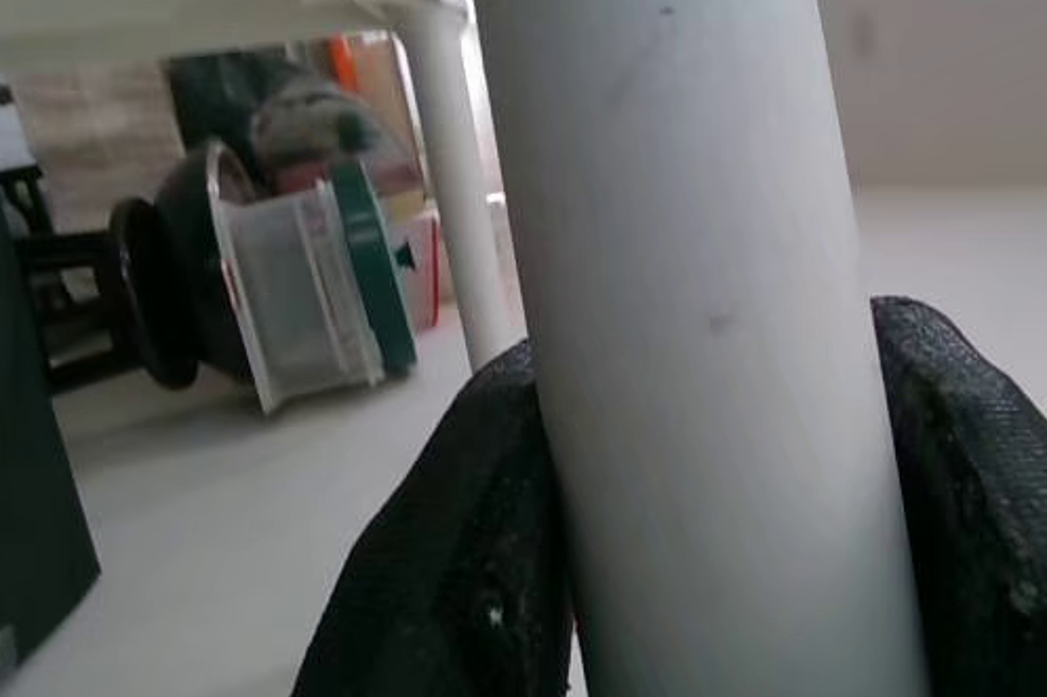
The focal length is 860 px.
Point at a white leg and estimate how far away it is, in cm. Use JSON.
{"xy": [658, 74], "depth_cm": 6.3}
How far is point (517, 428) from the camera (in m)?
0.071
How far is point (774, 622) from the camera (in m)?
0.065
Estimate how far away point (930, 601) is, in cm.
6.9
